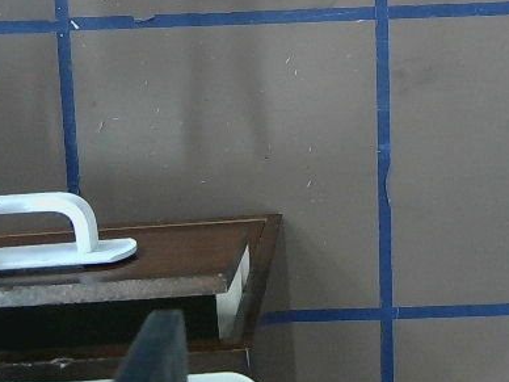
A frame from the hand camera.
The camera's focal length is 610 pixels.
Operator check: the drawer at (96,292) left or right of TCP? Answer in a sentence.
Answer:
To grasp the drawer at (96,292), the jaws have to slide left.
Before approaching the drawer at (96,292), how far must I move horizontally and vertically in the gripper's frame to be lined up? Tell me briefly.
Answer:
You'd move 126 millimetres left and 52 millimetres down.
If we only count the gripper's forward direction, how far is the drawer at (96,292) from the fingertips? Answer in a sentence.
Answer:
In the pointing direction, the distance still to close between the jaws and the drawer at (96,292) is 140 millimetres.
